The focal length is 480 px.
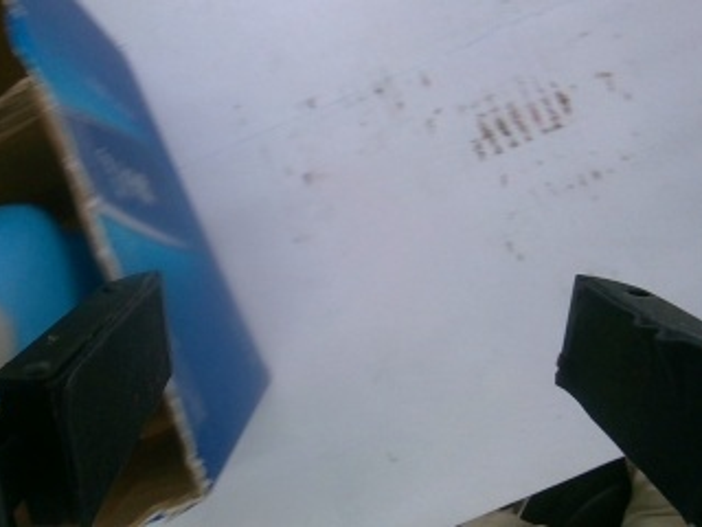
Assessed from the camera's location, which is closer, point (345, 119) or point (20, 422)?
point (20, 422)

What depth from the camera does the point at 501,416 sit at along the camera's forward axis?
332 millimetres

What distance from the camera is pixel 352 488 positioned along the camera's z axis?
326 mm

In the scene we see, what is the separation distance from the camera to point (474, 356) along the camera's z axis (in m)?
0.331

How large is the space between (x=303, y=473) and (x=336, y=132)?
9.19 inches

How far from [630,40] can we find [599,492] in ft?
1.506

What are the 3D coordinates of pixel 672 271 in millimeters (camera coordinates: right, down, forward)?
(218, 5, 339)

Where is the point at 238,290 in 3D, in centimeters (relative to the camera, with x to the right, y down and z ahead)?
(-7.7, 1.9, 32.0)

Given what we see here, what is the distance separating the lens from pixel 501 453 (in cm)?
33.2

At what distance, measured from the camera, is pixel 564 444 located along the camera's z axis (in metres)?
0.335

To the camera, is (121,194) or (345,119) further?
(345,119)

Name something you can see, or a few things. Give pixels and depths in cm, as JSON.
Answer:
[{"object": "blue bottle", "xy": [5, 264], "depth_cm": 15.3}]

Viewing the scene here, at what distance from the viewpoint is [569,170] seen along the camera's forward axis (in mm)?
335

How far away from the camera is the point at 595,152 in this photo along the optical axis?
336mm

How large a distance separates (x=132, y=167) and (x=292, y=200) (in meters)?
0.123

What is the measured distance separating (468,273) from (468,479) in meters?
0.141

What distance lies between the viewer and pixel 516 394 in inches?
13.09

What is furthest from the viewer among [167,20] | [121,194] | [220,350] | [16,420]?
[167,20]
